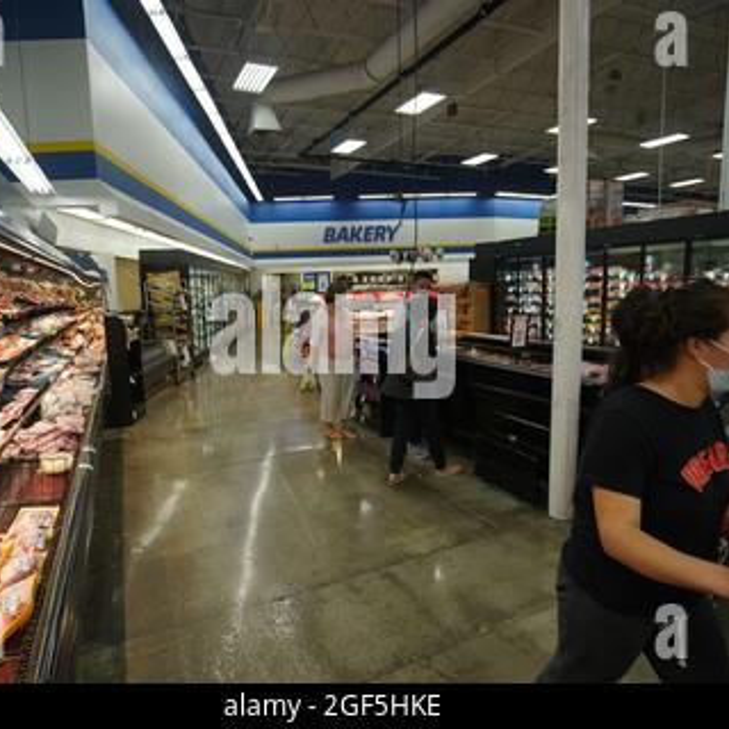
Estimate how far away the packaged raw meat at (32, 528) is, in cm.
202.0
